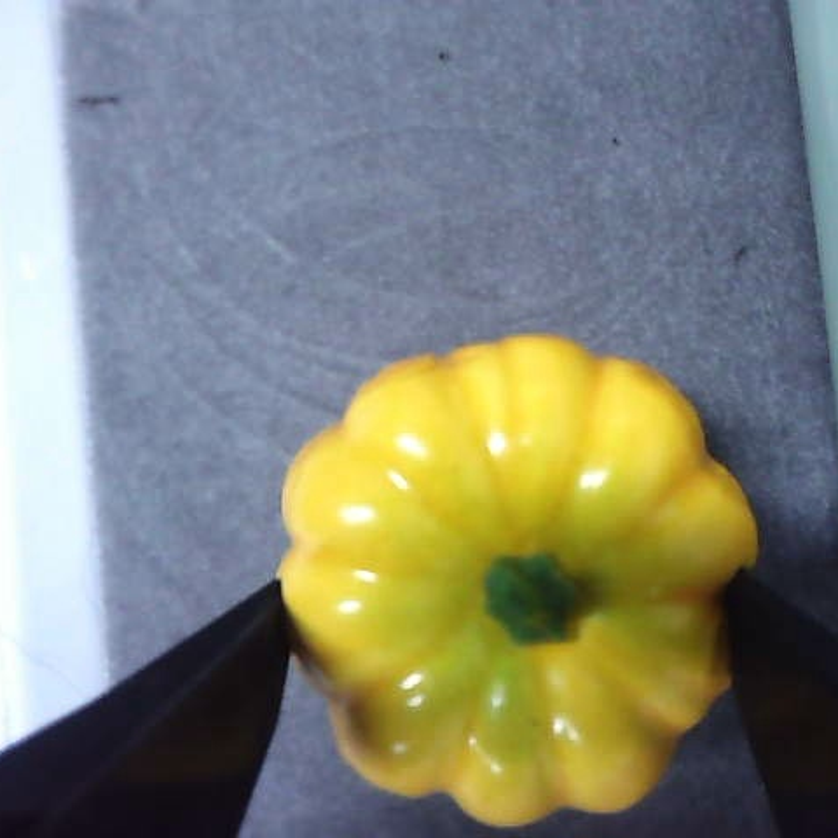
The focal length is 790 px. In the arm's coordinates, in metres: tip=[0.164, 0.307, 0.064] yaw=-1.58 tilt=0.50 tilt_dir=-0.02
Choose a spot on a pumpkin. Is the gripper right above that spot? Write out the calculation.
Pumpkin: pixel (515, 566)
Where the gripper would land: (510, 605)
Offset right in the image ≈ 0.000 m
Offset up in the image ≈ 0.007 m
Image right, in the arm's axes = (cos(yaw), sin(yaw)) = (cos(-1.58), sin(-1.58)) = (-0.009, -1.000)
Image up, in the arm's axes = (-sin(yaw), cos(yaw)) = (1.000, -0.009)
Move = offset right · image right + offset up · image up = 0.000 · (-0.009, -1.000) + 0.007 · (1.000, -0.009) = (0.007, 0.000) m
New position = tip + move = (0.164, 0.307) + (0.007, 0.000) = (0.171, 0.307) m
Length of the move = √(0.007² + 0.000²) = 0.007 m
Lined up (within 0.02 m)? 0.007 < 0.02, so yes
